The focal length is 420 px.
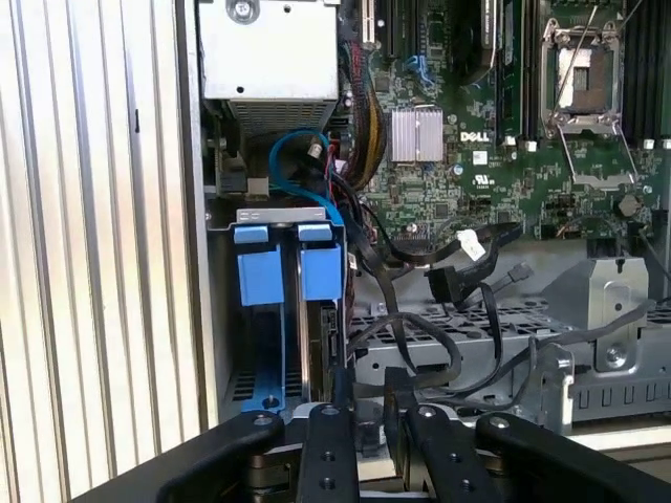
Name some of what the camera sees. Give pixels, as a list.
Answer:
- black connector [449,281]

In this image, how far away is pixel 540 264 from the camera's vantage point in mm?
387

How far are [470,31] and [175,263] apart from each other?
0.845 ft

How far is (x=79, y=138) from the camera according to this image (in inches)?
6.99

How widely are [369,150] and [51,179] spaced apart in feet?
0.576

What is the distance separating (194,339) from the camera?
0.649ft

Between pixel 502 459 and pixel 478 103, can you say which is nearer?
pixel 502 459

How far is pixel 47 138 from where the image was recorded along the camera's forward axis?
6.92 inches

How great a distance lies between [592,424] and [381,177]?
0.824 feet

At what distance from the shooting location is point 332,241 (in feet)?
0.708

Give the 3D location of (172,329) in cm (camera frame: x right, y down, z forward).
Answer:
(-7.7, 3.4, 19.3)

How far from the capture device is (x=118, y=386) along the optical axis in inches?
7.57

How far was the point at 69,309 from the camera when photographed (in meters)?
0.184

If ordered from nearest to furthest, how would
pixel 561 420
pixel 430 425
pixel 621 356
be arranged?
pixel 430 425
pixel 561 420
pixel 621 356

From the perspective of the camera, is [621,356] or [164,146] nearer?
[164,146]

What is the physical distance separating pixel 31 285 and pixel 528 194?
0.366 meters

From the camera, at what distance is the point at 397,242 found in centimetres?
35.5

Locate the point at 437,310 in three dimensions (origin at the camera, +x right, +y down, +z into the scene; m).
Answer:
(0.088, 0.047, 0.358)
